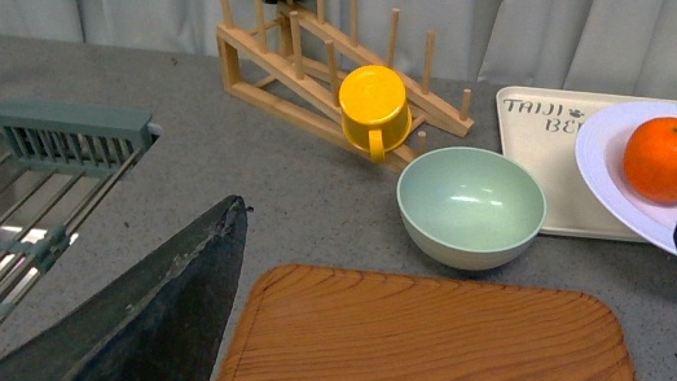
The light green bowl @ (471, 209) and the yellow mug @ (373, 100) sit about 147 millimeters from each other.
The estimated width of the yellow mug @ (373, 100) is 68 millimeters.
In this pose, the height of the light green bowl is 57 millimeters.
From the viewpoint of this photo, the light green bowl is 522 millimeters away.
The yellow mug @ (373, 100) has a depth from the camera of 512 millimeters.
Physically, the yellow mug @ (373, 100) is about 98 millimeters in length.
